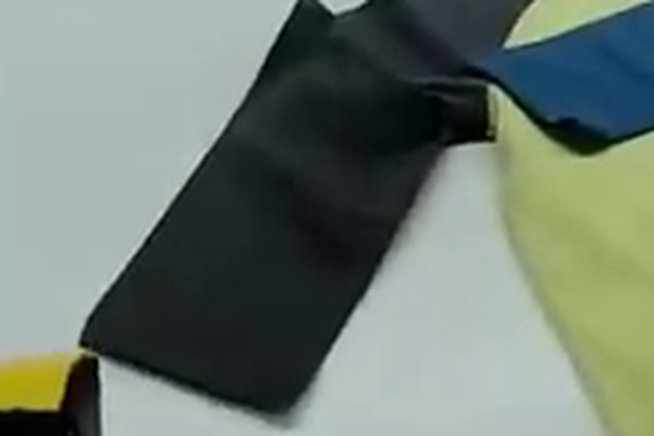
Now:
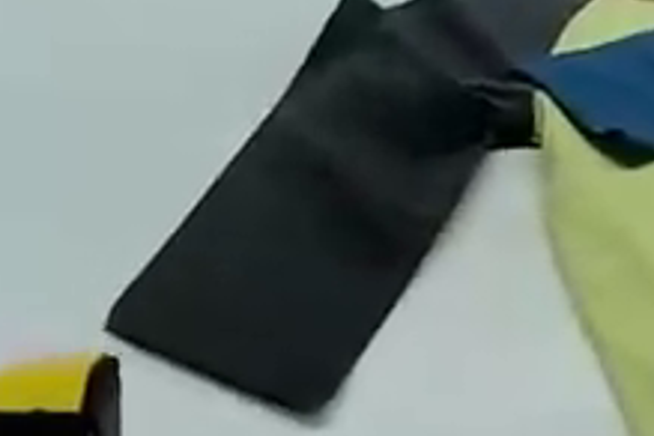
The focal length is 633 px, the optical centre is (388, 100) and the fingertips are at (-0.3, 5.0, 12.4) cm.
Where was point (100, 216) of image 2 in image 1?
[68, 234]
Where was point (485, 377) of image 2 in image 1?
[450, 372]
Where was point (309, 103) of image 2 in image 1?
[264, 114]
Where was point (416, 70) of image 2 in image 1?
[369, 73]
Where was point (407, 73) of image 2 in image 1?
[361, 77]
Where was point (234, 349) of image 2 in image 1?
[203, 356]
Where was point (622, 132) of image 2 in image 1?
[575, 121]
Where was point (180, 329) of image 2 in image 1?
[151, 340]
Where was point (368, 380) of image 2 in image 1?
[335, 379]
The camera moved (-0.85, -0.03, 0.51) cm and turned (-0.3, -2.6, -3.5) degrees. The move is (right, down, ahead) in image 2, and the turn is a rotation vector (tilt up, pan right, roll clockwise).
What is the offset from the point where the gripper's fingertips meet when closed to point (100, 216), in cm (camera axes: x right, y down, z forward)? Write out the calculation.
In image 1: (68, 234)
Lens distortion: too large to triangulate
Depth ≈ 24.2 cm
Right of the camera ≈ -12.1 cm
Down from the camera ≈ 4.9 cm
Offset = (right, down, depth) - fingertips = (-12.1, 4.9, 24.2) - (-0.3, 5.0, 12.4) = (-11.8, -0.1, 11.8) cm
Would the fingertips close on that exact spot? no
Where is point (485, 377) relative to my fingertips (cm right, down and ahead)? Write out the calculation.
In image 1: (450, 372)
Lens distortion: too large to triangulate
Depth ≈ 19.9 cm
Right of the camera ≈ 3.3 cm
Down from the camera ≈ 9.4 cm
Offset = (right, down, depth) - fingertips = (3.3, 9.4, 19.9) - (-0.3, 5.0, 12.4) = (3.6, 4.4, 7.5) cm
Would the fingertips close on that exact spot? no
